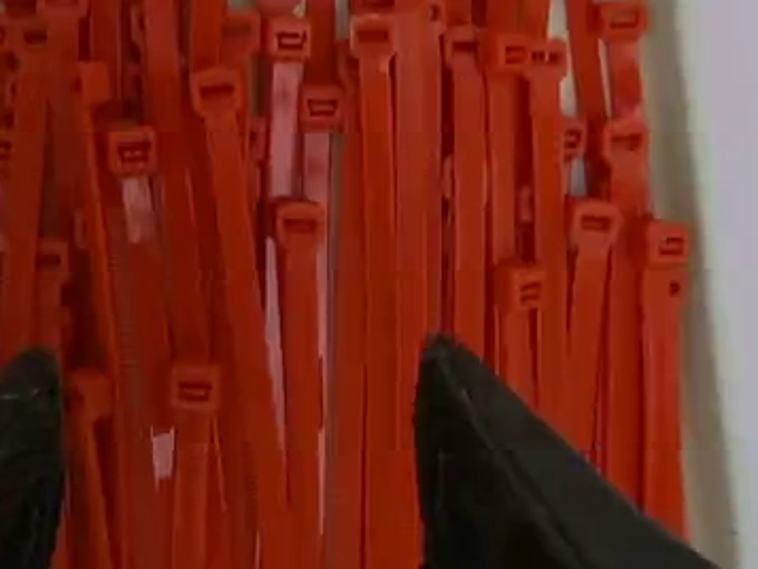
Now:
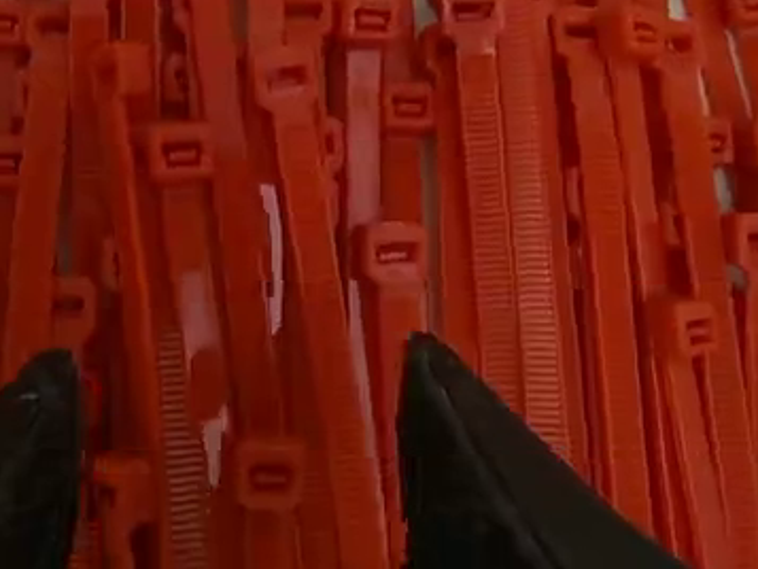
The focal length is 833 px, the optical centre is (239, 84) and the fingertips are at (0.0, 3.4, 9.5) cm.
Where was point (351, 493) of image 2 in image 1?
[256, 400]
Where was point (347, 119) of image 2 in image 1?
[270, 117]
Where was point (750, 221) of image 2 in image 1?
[585, 207]
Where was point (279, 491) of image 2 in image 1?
[202, 400]
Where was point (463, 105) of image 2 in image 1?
[363, 110]
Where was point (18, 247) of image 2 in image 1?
[9, 217]
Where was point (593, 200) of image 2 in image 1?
[462, 186]
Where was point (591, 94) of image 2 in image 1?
[469, 100]
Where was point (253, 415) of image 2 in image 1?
[184, 344]
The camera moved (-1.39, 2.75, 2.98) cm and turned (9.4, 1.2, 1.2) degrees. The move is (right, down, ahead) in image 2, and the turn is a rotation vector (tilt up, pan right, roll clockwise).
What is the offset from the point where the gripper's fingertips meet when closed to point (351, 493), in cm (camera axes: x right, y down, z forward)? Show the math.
In image 1: (256, 400)
Lens distortion: small
With the camera's turn undone = (256, 400) rotated by (-9.4, -1.2, -1.2) degrees = (248, 568)
Parallax in x = 248 - 351 = -103 px
Pixels from centre = 248 - 239 = 9 px
Depth = (focal length * move right - pixels from centre * move ahead) / parallax = (833 * (-1.39) - 9 * 2.98) / (-103) = (-1157.87 - 26.82) / (-103) = -1184.69 / (-103) = 11.5 cm
Right of the camera = (x - centre x) * depth / focal length = (351 - 239) * 11.5 / 833 = 1.5 cm
Down from the camera = (y - centre y) * depth / focal length = (493 - 84) * 11.5 / 833 = 5.6 cm
Offset = (right, down, depth) - fingertips = (1.5, 5.6, 11.5) - (0.0, 3.4, 9.5) = (1.5, 2.2, 2.0) cm
Between the fingers? no
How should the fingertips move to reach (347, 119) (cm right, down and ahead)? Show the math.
In image 1: (270, 117)
Lens distortion: small
With the camera's turn undone = (270, 117) rotated by (-9.4, -1.2, -1.2) degrees = (255, 255)
Parallax in y = 255 - 119 = 136 px
Pixels from centre = 255 - 84 = 171 px
Depth = (focal length * move down - pixels from centre * move ahead) / parallax = (833 * 2.75 - 171 * 2.98) / 136 = (2290.75 - 509.58) / 136 = 1781.17 / 136 = 13.1 cm
Right of the camera = (x - centre x) * depth / focal length = (347 - 239) * 13.1 / 833 = 1.7 cm
Down from the camera = (y - centre y) * depth / focal length = (119 - 84) * 13.1 / 833 = 0.6 cm
Offset = (right, down, depth) - fingertips = (1.7, 0.6, 13.1) - (0.0, 3.4, 9.5) = (1.7, -2.8, 3.6) cm
Between the fingers? no
